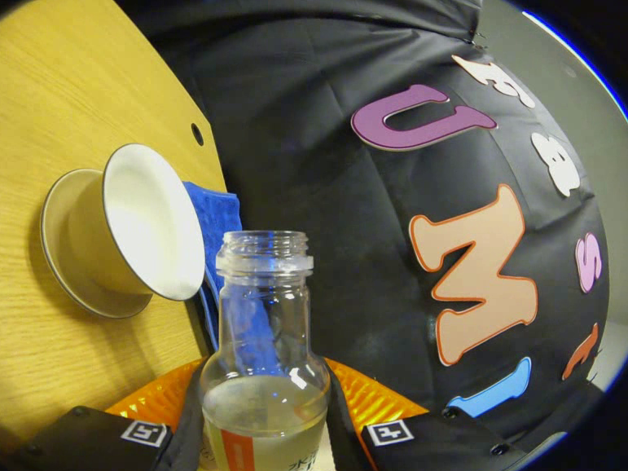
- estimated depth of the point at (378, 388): 10 cm
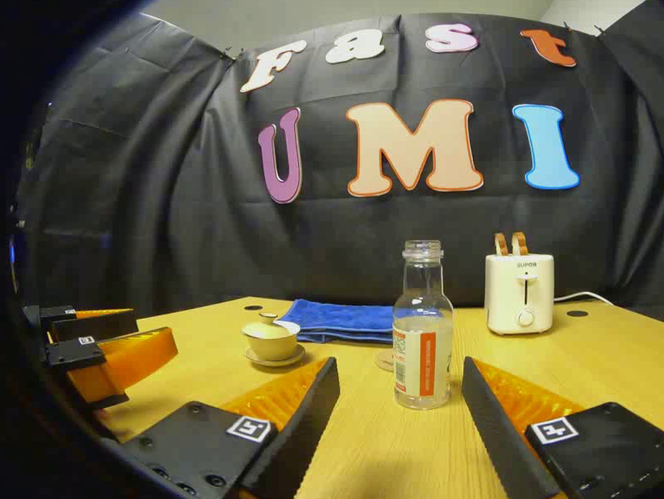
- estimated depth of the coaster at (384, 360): 37 cm
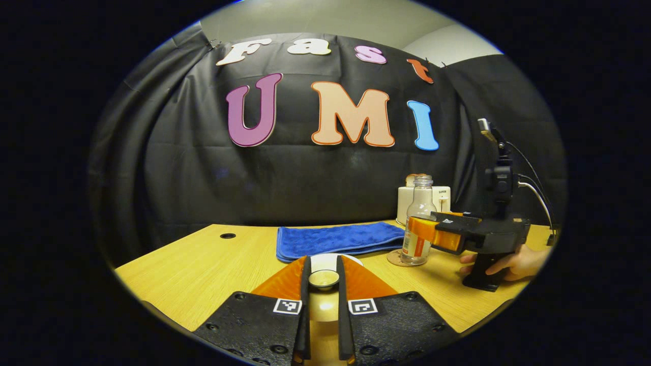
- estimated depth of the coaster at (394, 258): 28 cm
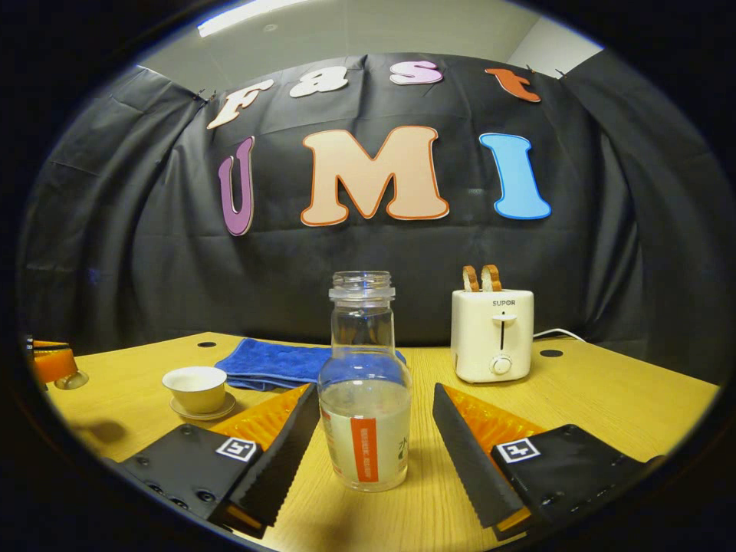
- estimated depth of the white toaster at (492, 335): 33 cm
